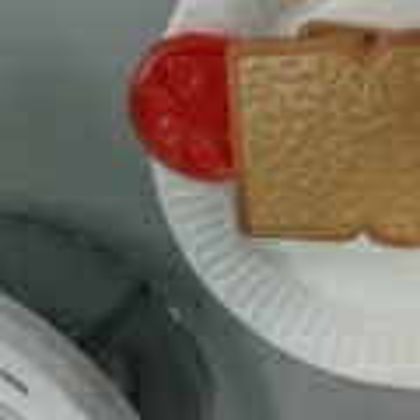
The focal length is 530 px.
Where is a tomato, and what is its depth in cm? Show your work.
Location: (180, 92)
Endpoints: (180, 36), (180, 169)
Size in pixels = 169 - 36 = 133 px
Actual size ≈ 5.7 cm
Distance = focal length × actual size / size in pixels = 530 × 5.7 / 133 = 22.7 cm
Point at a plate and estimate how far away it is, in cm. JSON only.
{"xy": [351, 309], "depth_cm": 26.6}
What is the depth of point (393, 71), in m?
0.190
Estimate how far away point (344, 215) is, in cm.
21.4
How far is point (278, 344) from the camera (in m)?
0.273
